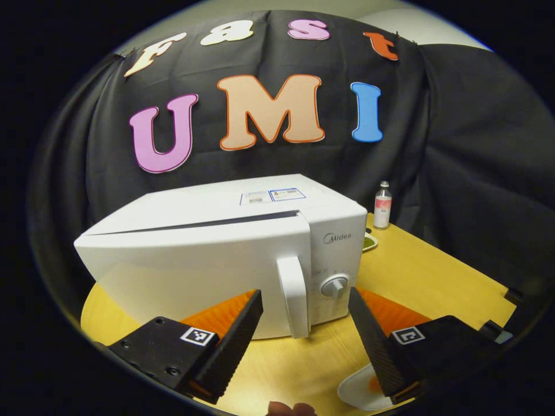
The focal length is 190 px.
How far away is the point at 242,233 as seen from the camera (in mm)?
165

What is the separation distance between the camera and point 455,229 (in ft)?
1.852

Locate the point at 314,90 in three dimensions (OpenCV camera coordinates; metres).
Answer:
(0.105, -0.441, 0.483)

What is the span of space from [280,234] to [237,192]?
5.92 inches

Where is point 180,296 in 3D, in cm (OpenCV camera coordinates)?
(-12.6, 12.2, 18.2)

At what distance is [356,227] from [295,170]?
1.411 feet

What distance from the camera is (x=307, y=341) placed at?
229 mm

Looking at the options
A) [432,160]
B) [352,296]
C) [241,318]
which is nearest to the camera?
[241,318]

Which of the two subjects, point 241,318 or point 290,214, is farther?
point 290,214

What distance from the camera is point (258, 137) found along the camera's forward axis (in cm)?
52.8

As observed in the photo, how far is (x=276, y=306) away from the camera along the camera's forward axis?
0.659 ft

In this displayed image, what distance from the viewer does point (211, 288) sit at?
0.180 meters

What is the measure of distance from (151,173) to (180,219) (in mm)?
480

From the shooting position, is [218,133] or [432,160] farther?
[432,160]

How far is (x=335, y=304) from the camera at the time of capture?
8.99 inches

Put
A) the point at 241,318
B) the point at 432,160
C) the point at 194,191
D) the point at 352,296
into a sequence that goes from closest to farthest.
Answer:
the point at 241,318, the point at 352,296, the point at 194,191, the point at 432,160

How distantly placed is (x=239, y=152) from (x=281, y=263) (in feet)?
1.520

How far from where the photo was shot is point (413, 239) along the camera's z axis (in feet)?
1.560

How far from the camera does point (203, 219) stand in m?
0.191

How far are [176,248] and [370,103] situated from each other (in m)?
0.748

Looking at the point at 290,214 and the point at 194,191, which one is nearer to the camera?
the point at 290,214

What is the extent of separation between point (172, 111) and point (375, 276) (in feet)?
2.636

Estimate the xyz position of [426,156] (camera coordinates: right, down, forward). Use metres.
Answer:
(0.688, -0.284, 0.625)
